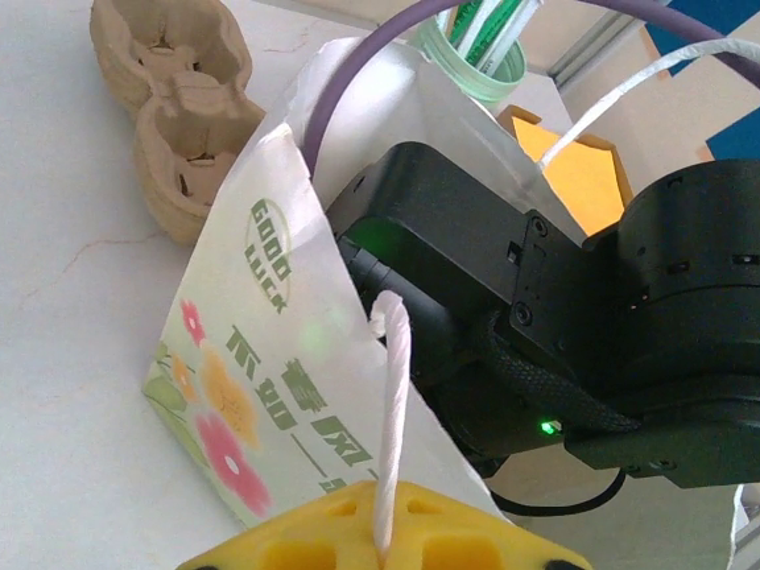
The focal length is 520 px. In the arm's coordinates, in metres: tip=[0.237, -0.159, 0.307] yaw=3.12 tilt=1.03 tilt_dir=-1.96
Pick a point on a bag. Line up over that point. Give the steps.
Bag: pixel (257, 310)
Spot straight below the gripper: (142, 560)
Gap right in the image: about -0.007 m, after correcting for the viewing angle (in raw pixels, the point is right of the landing spot)
Gap up in the image: about 0.073 m
Image right, in the arm's axes = (cos(yaw), sin(yaw)) = (cos(3.12), sin(3.12)) = (-1.000, 0.022)
Image up, in the arm's axes = (-sin(yaw), cos(yaw)) = (-0.022, -1.000)
Move = gap right * image right + gap up * image up = -0.007 * (-1.000, 0.022) + 0.073 * (-0.022, -1.000) = (0.005, -0.073) m
Target = tip + move = (0.237, -0.159) + (0.005, -0.073) = (0.242, -0.232) m
Length of the move = sqrt(0.005^2 + (-0.073)^2) = 0.073 m
Lined up before the move (within 0.02 m)? 0.073 >= 0.02, so no
